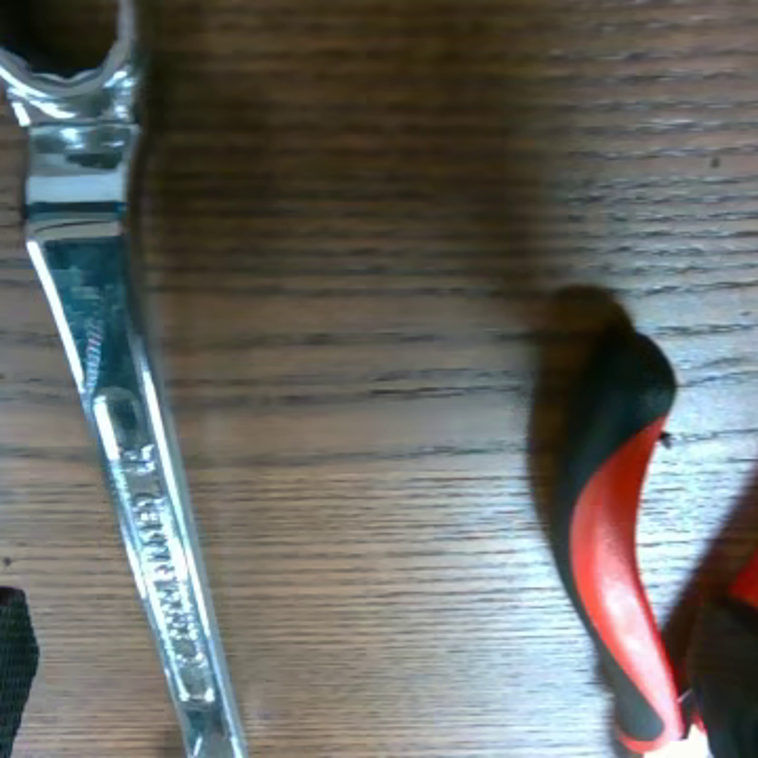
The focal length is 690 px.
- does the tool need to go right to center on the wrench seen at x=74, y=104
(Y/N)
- N
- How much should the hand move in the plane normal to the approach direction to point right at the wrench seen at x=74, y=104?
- 3.1 centimetres left, then 6.7 centimetres up.
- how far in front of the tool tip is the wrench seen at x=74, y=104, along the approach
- 0.7 centimetres forward.
